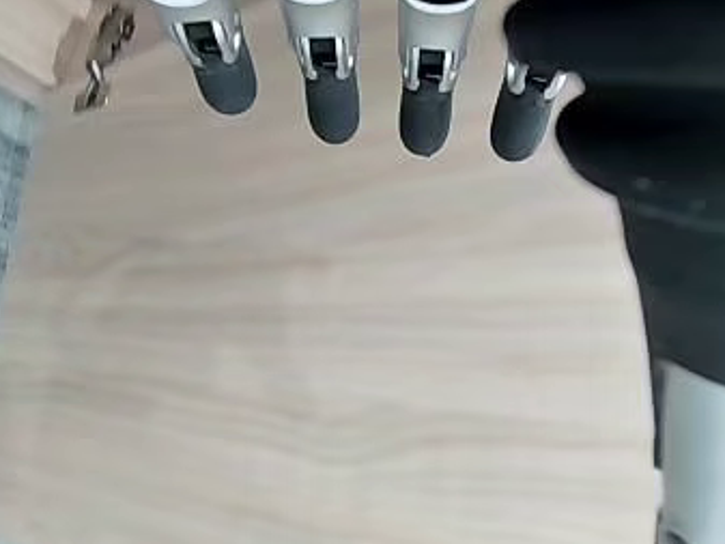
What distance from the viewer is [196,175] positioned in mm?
498

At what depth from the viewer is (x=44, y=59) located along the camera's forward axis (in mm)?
686

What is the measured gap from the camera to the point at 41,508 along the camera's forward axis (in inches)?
20.71

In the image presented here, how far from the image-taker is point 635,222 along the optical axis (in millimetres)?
63

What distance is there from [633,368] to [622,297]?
3.1 cm

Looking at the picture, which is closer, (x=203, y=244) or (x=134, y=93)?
(x=203, y=244)

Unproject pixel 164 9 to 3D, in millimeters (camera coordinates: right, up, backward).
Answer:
(-38, 51, -133)

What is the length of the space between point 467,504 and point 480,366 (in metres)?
0.07

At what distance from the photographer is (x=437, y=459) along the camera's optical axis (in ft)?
1.06

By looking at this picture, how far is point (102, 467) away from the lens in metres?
0.49

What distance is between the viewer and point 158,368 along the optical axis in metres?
0.48

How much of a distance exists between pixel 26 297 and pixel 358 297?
0.39m

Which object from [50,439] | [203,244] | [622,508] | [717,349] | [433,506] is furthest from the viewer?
[50,439]

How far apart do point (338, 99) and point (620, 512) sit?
7.94 inches

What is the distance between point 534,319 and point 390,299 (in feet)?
0.28

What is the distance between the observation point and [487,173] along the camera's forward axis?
34.4cm

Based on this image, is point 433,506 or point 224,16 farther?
point 433,506

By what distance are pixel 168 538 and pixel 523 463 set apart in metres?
0.25

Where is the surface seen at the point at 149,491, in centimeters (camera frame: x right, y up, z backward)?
(-14.3, -14.9, -45.0)

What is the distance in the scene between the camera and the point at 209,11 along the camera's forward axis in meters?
0.14

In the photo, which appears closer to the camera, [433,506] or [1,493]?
[433,506]

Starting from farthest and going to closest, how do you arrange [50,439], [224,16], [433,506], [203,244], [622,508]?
[50,439] > [203,244] > [433,506] > [622,508] > [224,16]

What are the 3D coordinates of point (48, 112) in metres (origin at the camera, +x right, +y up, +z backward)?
(-0.305, 0.154, -0.671)
